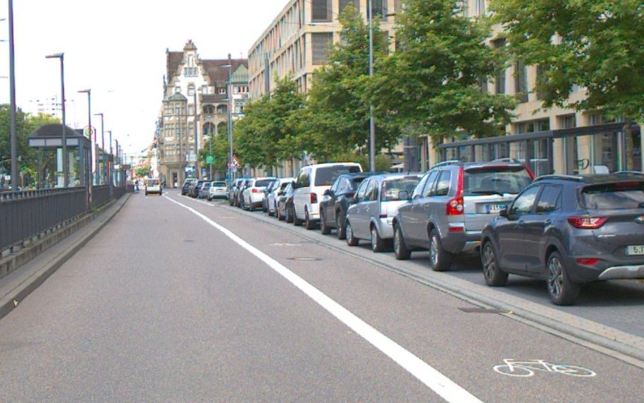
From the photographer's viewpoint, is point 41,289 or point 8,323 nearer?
point 8,323

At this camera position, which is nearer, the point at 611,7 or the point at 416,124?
the point at 611,7

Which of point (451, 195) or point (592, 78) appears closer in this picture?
point (451, 195)

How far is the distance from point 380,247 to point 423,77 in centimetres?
1351

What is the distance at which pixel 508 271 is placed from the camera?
16.5 m

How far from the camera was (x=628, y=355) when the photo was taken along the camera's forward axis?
10.2m

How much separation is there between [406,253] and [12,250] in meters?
7.69

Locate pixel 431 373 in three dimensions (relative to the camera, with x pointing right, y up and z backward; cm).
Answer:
(83, -125, -883)

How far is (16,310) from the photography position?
1274 cm

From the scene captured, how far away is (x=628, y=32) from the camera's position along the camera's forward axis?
22.2 m

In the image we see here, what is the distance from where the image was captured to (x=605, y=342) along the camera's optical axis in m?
11.0

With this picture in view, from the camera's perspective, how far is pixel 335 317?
41.2 feet

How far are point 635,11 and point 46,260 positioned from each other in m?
11.9

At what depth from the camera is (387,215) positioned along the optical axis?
24.3 metres

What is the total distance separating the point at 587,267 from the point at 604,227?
491 millimetres

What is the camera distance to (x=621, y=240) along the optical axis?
13.7 metres

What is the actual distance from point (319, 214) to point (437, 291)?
61.9ft

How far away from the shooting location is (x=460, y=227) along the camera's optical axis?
18.7 metres

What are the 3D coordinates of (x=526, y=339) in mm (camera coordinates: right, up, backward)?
(1919, -1243, -11015)

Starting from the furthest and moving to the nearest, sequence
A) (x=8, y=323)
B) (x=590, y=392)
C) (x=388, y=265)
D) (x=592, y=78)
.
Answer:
(x=592, y=78) → (x=388, y=265) → (x=8, y=323) → (x=590, y=392)

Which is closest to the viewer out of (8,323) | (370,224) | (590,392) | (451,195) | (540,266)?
(590,392)

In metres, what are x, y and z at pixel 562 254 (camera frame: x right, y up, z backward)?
(2.88, -0.60, -14.08)

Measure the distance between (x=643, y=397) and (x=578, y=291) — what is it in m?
5.96
